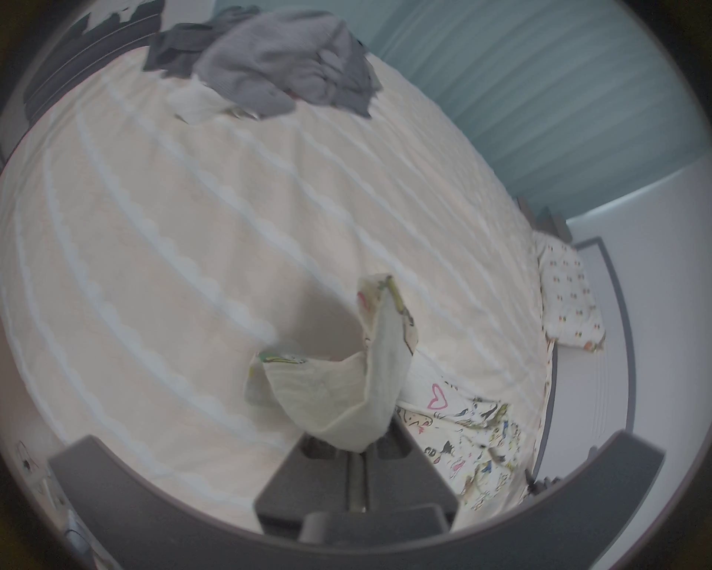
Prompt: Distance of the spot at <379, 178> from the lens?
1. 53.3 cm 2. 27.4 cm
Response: 2. 27.4 cm

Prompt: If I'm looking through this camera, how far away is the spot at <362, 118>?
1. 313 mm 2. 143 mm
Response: 1. 313 mm

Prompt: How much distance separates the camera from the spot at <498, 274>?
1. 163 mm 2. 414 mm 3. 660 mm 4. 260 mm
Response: 2. 414 mm

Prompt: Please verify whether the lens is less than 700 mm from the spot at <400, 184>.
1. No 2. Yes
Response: 2. Yes

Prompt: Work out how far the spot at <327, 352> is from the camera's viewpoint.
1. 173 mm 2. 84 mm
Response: 1. 173 mm

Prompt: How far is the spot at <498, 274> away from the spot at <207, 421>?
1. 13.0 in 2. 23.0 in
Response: 2. 23.0 in

